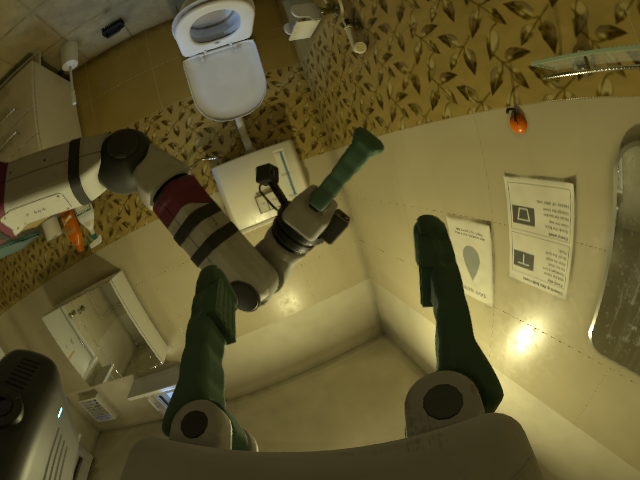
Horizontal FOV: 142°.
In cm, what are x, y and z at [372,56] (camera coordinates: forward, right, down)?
(69.7, 17.4, -60.9)

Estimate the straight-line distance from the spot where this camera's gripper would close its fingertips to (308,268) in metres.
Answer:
1.369

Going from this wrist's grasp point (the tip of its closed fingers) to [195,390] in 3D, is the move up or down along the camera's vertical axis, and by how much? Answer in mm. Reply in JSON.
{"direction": "down", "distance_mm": 36}

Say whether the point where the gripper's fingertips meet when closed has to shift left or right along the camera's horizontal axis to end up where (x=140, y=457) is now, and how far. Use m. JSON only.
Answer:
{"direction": "left", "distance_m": 0.039}

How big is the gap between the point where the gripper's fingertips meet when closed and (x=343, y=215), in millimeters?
190

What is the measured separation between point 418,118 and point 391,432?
1374 millimetres

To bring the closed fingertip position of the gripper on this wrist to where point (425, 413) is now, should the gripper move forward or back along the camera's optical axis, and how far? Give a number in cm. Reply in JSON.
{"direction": "back", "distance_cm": 9.1}

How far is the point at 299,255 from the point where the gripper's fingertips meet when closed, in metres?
0.194

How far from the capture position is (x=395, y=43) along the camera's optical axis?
576 millimetres

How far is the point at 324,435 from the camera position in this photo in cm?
111.7

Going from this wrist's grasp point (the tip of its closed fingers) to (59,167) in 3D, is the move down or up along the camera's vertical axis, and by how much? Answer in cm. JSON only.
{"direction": "up", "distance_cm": 9.6}

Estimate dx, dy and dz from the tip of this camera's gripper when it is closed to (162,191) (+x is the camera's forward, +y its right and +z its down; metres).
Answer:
(0.120, -0.180, -0.068)

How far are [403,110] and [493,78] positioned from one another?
35.0 cm

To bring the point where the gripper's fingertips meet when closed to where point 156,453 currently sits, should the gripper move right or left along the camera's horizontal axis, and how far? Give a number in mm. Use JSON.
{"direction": "left", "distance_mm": 35}

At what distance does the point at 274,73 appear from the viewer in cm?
119.4

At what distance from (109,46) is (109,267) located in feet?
4.274

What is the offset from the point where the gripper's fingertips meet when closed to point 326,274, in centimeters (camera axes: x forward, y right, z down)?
(140.2, 4.0, 19.4)

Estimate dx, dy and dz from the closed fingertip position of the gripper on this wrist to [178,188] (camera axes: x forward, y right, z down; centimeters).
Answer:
(12.5, -16.0, -7.1)

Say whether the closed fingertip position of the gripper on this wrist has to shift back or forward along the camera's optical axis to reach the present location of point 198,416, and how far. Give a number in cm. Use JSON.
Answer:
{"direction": "back", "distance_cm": 8.1}

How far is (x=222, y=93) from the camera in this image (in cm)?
106.5
